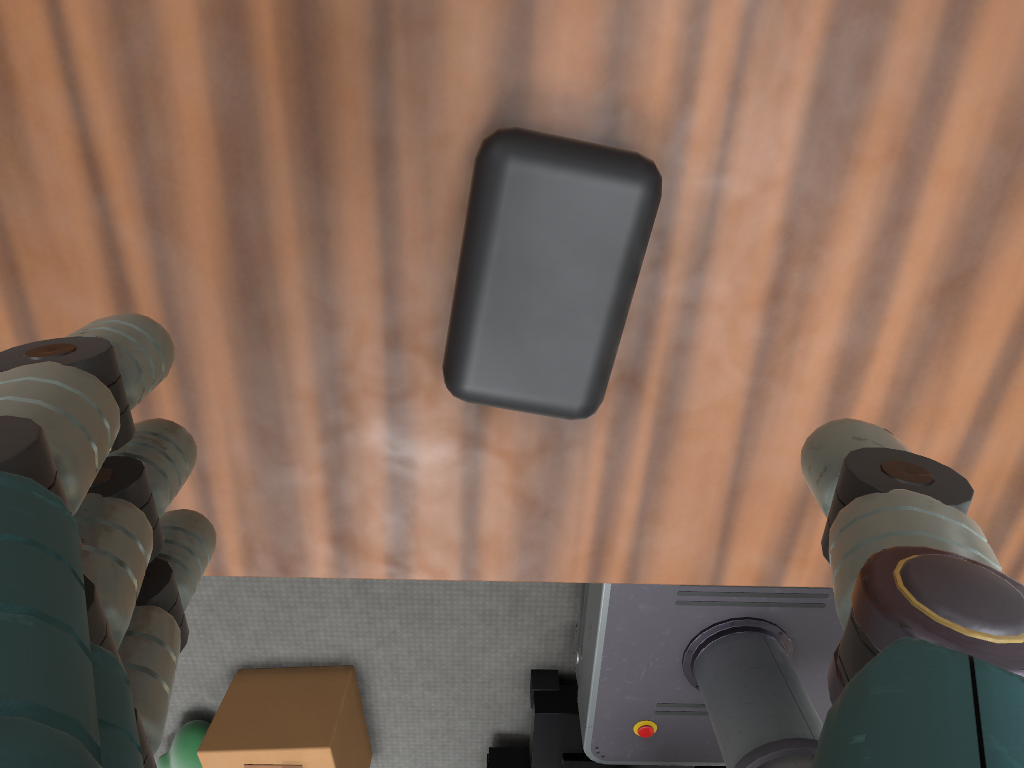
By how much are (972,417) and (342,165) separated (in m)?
0.384

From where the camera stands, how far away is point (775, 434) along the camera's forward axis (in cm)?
35.0

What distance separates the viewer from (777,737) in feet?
2.848

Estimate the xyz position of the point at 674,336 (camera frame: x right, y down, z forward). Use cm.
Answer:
(9.1, -2.6, 32.4)

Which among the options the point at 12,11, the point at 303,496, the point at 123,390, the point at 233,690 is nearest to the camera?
the point at 123,390

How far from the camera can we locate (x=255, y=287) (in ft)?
1.022

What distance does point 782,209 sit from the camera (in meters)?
0.296

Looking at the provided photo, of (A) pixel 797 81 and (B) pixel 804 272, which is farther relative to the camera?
(B) pixel 804 272

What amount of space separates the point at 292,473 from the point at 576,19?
0.955ft

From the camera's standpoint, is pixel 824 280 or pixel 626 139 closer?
pixel 626 139

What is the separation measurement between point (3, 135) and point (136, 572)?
0.264 m

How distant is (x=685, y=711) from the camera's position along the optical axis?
3.776ft

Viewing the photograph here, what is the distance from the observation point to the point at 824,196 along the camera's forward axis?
0.964 ft

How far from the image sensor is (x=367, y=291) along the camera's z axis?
0.313 metres

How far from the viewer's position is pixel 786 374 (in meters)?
0.334

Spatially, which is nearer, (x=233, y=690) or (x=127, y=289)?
(x=127, y=289)

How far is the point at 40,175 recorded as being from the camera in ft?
0.944

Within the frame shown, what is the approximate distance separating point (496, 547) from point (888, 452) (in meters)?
0.259

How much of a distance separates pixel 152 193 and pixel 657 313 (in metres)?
0.267

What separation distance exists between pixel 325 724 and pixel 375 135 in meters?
1.434

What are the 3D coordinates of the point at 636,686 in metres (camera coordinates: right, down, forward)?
(0.240, 0.583, 1.122)

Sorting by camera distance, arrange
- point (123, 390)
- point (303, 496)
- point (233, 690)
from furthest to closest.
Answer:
point (233, 690) > point (303, 496) > point (123, 390)

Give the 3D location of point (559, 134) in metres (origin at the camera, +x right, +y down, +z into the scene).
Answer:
(0.023, -0.121, 0.281)
